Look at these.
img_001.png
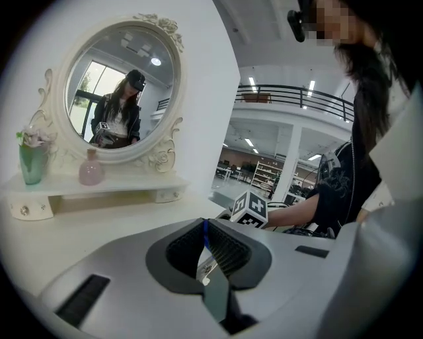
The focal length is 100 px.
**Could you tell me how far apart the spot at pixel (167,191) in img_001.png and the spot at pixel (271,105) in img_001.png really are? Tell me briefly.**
roughly 10.1 feet

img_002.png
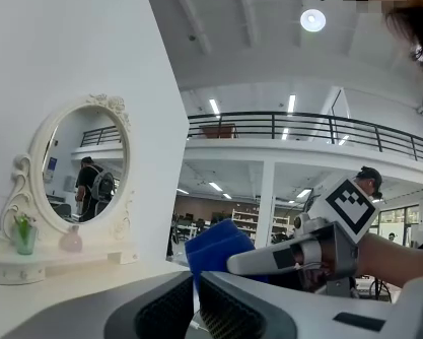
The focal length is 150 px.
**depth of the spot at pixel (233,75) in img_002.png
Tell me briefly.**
Maybe 14.6 feet.

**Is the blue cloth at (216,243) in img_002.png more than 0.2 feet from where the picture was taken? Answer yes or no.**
yes

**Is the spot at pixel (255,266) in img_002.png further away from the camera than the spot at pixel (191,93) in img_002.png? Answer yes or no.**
no

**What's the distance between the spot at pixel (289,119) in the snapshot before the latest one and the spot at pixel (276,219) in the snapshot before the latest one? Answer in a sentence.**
That's roughly 9.2 feet.

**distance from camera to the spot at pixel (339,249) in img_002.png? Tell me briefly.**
Looks like 0.4 feet.

